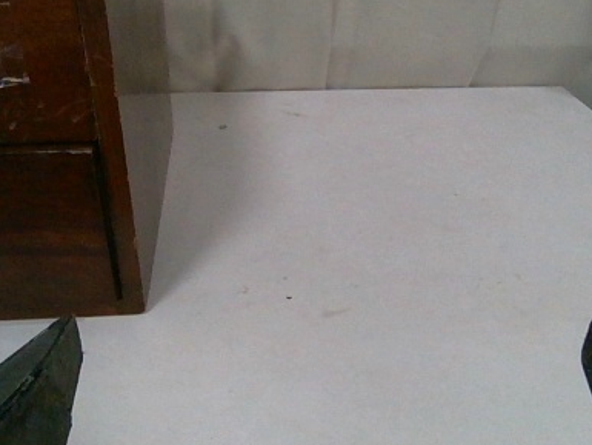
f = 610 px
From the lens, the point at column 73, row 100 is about 0.289 m away.
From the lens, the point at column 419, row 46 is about 0.657 m away.
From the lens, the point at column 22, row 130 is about 0.295 m away.
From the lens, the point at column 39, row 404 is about 0.084 m away.
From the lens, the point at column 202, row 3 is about 0.606 m away.
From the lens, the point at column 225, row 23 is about 0.623 m away.
